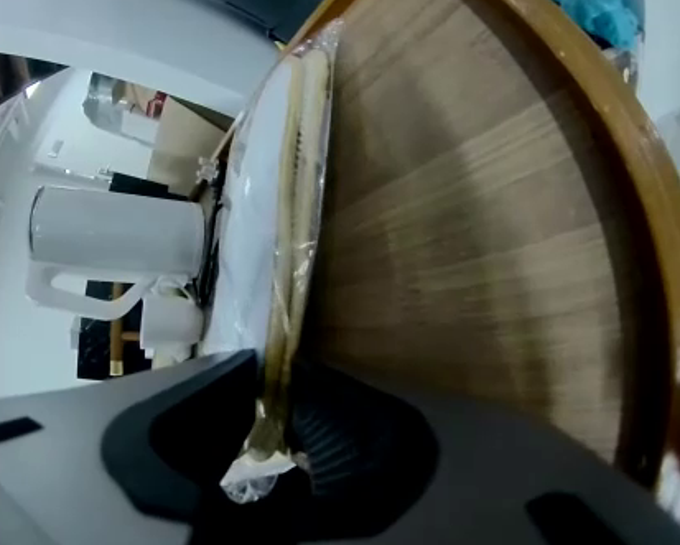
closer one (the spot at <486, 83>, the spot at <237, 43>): the spot at <486, 83>
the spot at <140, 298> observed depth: 11.8 inches
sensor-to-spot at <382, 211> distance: 4.4 inches
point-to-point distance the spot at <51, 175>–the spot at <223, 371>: 145.6 inches
